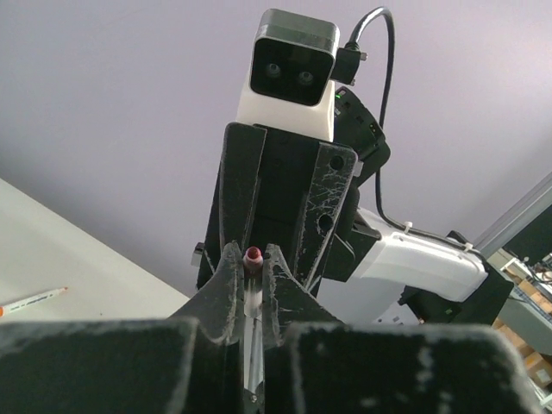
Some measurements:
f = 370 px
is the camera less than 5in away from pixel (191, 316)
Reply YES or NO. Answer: YES
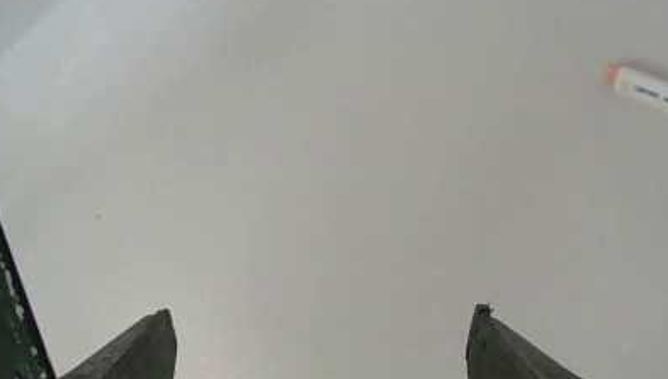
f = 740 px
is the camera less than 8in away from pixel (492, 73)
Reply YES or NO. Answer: NO
